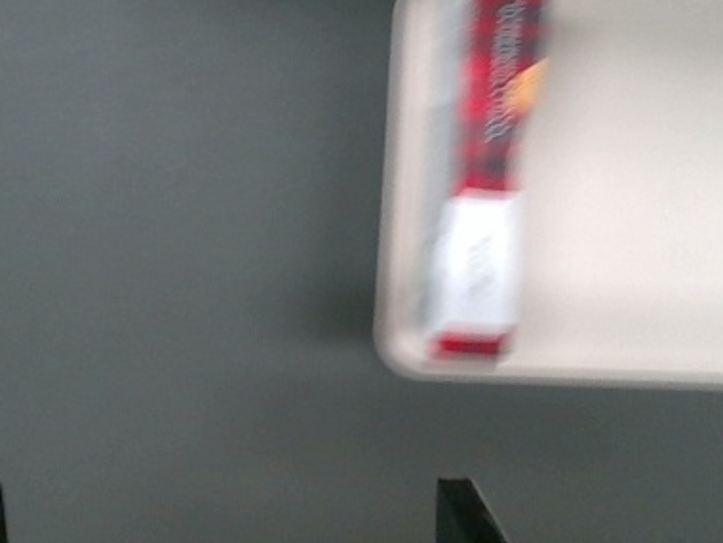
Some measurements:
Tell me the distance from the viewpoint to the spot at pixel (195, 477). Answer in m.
0.51 metres
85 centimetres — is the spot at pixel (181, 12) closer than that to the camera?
yes
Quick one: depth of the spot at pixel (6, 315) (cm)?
47 centimetres
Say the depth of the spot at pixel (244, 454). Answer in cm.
51 centimetres
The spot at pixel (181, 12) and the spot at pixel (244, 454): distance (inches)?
12 inches
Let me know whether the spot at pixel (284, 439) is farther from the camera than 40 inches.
no
